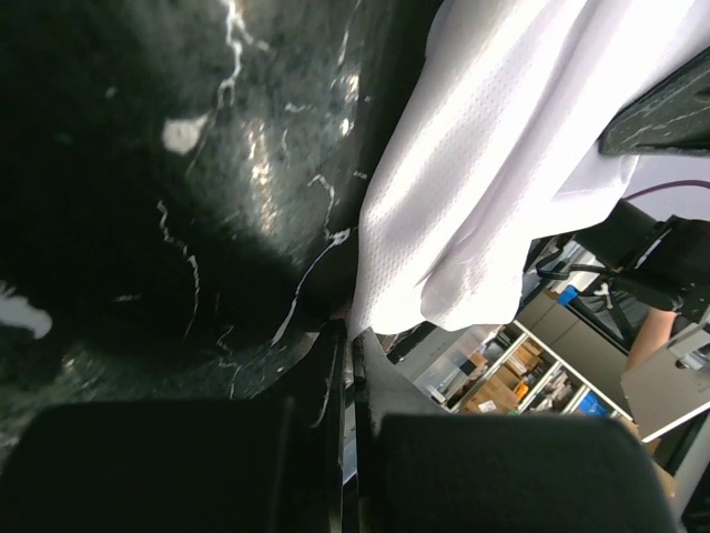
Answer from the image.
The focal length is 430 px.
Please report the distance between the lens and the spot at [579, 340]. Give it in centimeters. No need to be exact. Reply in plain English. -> The distance between the lens and the spot at [579, 340] is 430 centimeters.
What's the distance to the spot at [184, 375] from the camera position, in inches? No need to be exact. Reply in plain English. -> Looking through the camera, the spot at [184, 375] is about 4 inches away.
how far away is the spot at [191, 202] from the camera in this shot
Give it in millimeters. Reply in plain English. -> The camera is separated from the spot at [191, 202] by 67 millimeters.
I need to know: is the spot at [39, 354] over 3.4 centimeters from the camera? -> yes
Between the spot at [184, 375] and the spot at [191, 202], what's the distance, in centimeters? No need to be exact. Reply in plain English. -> The spot at [184, 375] and the spot at [191, 202] sit about 5 centimeters from each other.
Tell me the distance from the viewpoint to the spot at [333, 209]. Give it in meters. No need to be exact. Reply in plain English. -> Looking through the camera, the spot at [333, 209] is about 0.10 meters away.
